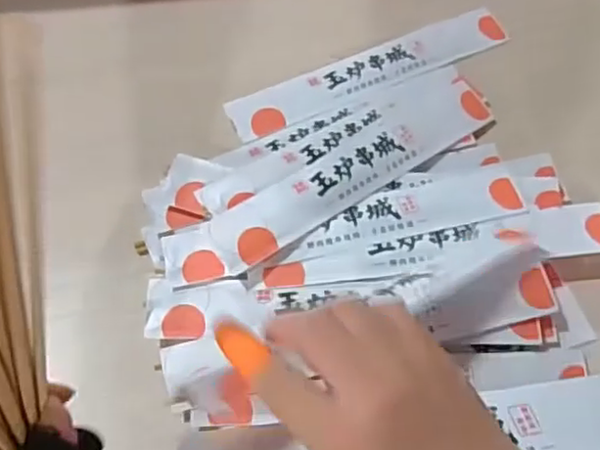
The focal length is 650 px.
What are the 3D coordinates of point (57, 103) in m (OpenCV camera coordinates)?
(-0.201, -0.101, 0.536)

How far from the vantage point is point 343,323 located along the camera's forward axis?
0.293 m

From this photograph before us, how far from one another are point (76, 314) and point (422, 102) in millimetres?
337

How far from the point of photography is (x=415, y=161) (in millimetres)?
538

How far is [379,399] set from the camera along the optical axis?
0.893 ft

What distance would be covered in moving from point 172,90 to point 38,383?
0.344 meters

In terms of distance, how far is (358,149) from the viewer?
0.530 m

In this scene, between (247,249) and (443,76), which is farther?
(443,76)

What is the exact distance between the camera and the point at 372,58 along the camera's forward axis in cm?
60.9

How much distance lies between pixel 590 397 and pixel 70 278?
363 millimetres

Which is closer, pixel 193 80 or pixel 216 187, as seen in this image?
pixel 216 187

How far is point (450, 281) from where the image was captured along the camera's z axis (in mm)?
429

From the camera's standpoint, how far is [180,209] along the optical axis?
0.509 meters

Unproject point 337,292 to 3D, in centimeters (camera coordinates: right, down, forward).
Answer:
(2.7, 4.8, 47.4)

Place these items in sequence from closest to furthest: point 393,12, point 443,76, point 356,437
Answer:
1. point 356,437
2. point 443,76
3. point 393,12

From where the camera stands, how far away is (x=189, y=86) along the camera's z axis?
1.896 feet

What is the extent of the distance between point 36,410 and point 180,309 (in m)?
0.183

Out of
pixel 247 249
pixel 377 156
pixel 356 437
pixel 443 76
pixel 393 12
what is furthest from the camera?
pixel 393 12

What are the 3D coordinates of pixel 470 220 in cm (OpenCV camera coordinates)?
(13.0, -0.3, 50.6)

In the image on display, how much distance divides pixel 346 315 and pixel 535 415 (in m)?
0.158

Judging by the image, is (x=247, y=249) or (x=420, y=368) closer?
(x=420, y=368)

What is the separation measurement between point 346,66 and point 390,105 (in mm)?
64

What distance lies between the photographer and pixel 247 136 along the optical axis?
1.859ft
